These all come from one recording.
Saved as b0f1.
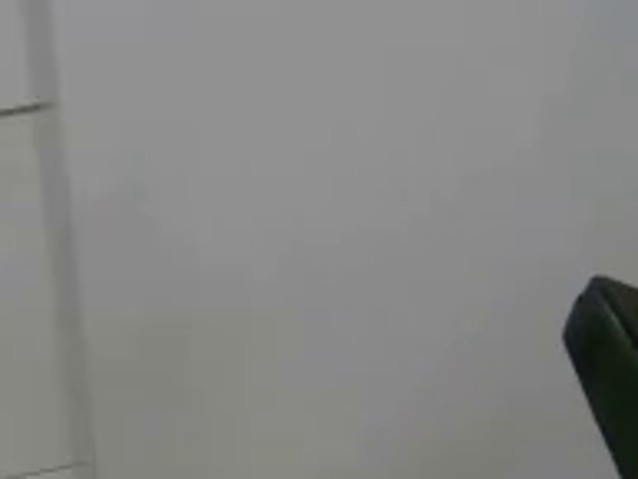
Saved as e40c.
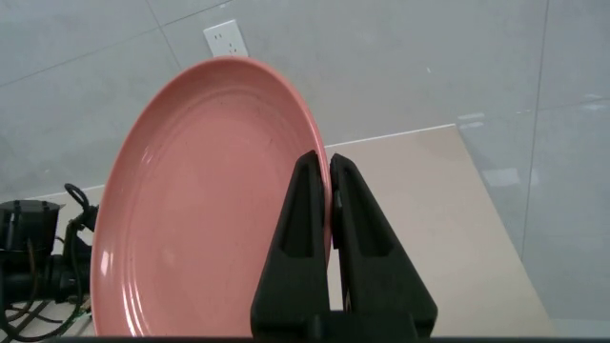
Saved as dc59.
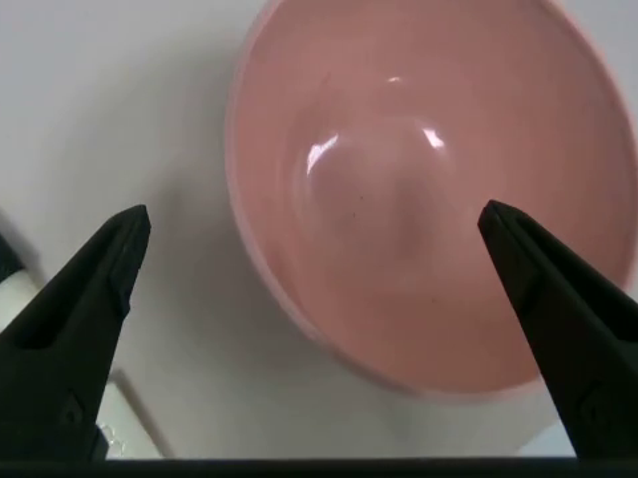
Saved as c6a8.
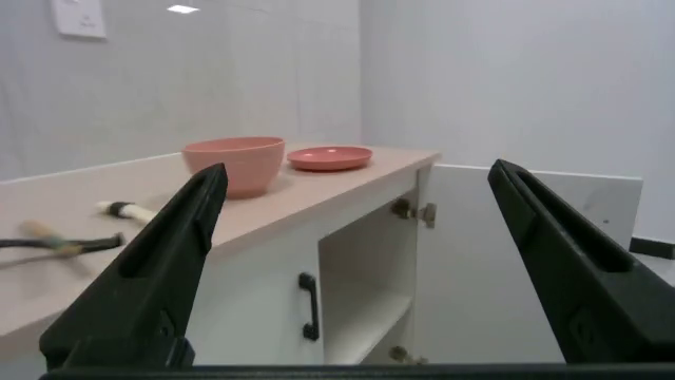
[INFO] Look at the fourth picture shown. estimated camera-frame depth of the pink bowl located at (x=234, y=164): 483 mm
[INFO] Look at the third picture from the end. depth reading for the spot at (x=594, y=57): 586 mm
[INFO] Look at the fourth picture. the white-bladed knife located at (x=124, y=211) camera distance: 457 mm
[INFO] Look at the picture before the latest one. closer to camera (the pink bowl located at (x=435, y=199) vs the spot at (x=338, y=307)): The spot at (x=338, y=307)
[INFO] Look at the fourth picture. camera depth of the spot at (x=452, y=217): 782 mm
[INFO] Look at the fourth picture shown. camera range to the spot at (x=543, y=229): 96 mm
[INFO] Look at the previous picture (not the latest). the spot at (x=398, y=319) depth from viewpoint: 179 mm
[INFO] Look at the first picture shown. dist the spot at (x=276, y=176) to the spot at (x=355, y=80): 58 mm
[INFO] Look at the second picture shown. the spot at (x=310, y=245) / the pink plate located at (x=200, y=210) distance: 100 mm
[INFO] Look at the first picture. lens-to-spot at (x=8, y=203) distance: 506 mm
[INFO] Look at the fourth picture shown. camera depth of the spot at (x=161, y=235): 94 mm
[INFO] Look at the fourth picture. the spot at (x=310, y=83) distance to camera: 1298 mm
